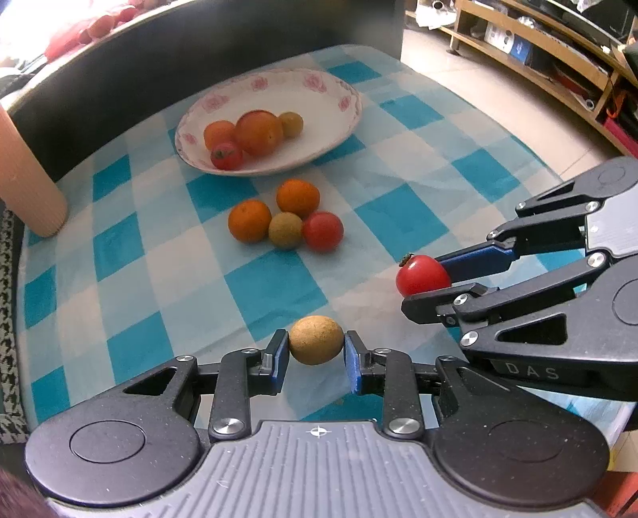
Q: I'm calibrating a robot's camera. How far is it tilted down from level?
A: 62 degrees.
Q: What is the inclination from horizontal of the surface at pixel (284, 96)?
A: 13 degrees.
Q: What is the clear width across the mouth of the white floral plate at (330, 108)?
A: 17.5 centimetres.
